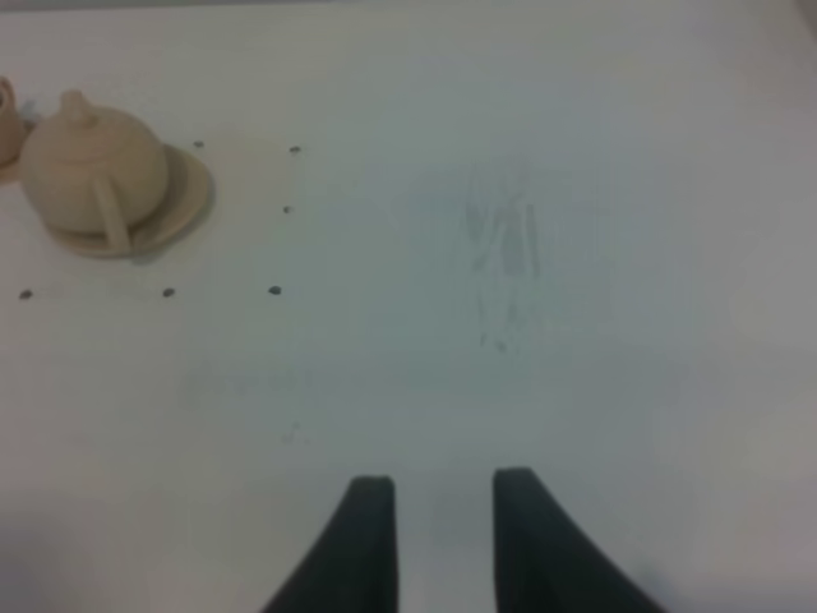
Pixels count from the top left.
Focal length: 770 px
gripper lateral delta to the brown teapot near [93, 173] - left: 18.8 cm
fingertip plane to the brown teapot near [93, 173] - 35.7 cm
